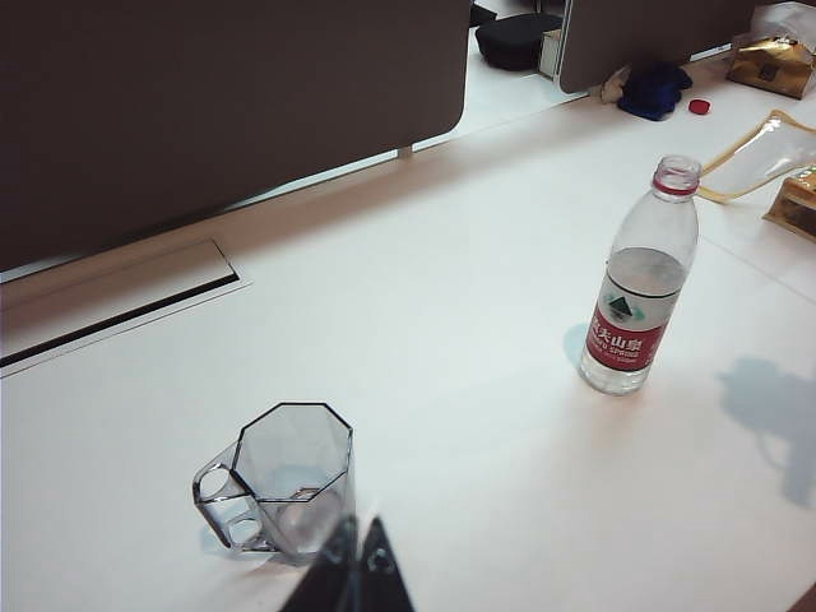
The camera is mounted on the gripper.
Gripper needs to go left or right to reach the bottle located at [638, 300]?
In the photo, the bottle located at [638, 300] is found to the right of the gripper.
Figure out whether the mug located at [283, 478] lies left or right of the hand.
To grasp the mug located at [283, 478], the jaws have to slide left.
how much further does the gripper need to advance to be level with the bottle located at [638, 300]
In the gripper's forward direction, the gap from the tips to the bottle located at [638, 300] measures 0.346 metres.
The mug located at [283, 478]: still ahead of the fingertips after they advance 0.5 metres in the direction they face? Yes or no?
No.
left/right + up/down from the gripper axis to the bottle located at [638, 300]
The alignment correction needed for the bottle located at [638, 300] in the end effector's frame is 0.181 metres to the right and 0.140 metres down.
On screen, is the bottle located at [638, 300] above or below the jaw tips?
The bottle located at [638, 300] appears above the jaw tips in the image.
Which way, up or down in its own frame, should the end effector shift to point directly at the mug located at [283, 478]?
In the tool frame, the vertical direction toward the mug located at [283, 478] is down.
